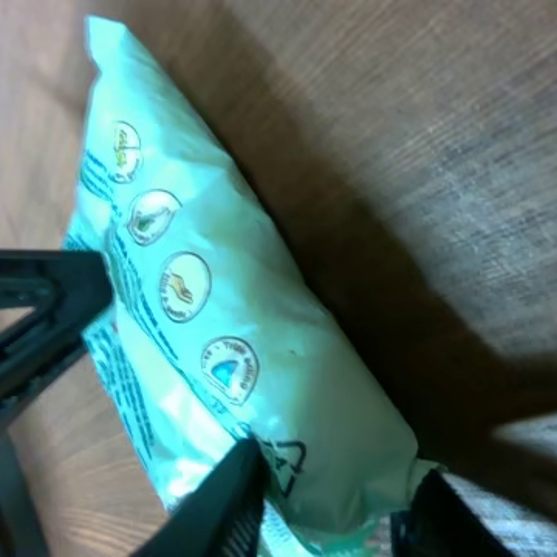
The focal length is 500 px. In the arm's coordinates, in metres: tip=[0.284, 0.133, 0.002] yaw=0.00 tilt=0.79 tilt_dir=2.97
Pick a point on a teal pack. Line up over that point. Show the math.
Teal pack: pixel (229, 364)
Spot straight below the gripper: (325, 461)
Offset right in the image: about -0.014 m
Offset up in the image: about 0.019 m
Image right, in the arm's axes = (cos(yaw), sin(yaw)) = (cos(0.00), sin(0.00)) = (1.000, 0.000)
Image up, in the arm's axes = (-sin(yaw), cos(yaw)) = (0.000, 1.000)
Move = offset right * image right + offset up * image up = -0.014 * (1.000, 0.000) + 0.019 * (0.000, 1.000) = (-0.014, 0.019) m
Target = tip + move = (0.284, 0.133) + (-0.014, 0.019) = (0.270, 0.152) m
Length of the move = sqrt((-0.014)^2 + 0.019^2) = 0.024 m
Lined up to begin with (within 0.02 m)? 0.024 >= 0.02, so no
